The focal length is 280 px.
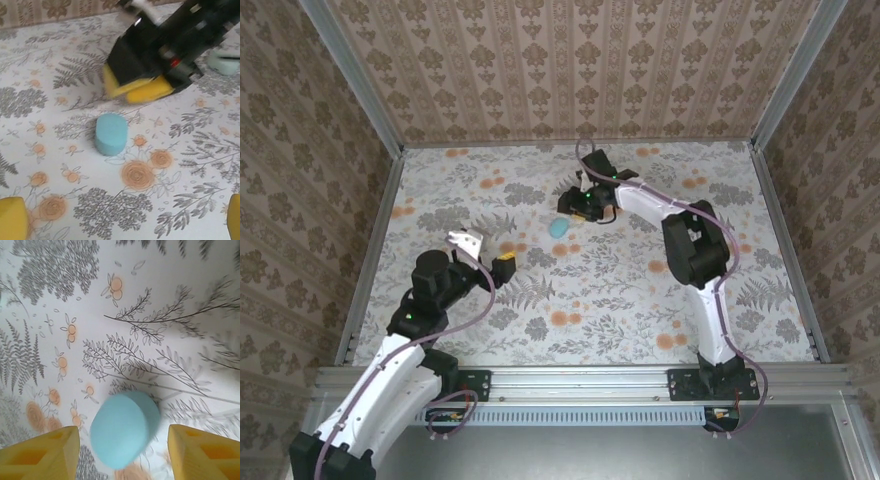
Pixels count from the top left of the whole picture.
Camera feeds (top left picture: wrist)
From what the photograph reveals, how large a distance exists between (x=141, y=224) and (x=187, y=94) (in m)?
0.244

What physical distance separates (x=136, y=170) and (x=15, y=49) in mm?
317

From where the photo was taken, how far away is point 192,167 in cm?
35.9

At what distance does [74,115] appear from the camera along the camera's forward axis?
1.304ft

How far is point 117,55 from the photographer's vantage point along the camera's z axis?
12.17 inches

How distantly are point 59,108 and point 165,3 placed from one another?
1.751 feet

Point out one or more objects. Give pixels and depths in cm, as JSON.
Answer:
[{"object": "case", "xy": [110, 132], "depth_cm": 35.0}]

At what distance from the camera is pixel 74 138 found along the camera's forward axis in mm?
368

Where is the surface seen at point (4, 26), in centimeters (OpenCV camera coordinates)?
(-24.1, -19.5, 56.6)

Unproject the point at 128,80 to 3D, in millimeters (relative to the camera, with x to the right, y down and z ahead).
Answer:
(9, -43, 300)

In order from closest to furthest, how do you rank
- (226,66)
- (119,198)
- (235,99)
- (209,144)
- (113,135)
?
1. (119,198)
2. (113,135)
3. (209,144)
4. (235,99)
5. (226,66)

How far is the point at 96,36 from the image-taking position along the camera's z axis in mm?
559

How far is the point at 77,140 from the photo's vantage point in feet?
1.201

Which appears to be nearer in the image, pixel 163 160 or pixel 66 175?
pixel 66 175

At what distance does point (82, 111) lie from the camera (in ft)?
1.331

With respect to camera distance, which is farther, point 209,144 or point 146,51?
point 209,144

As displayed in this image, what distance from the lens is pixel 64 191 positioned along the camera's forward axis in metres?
0.314

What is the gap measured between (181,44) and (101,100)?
0.172m
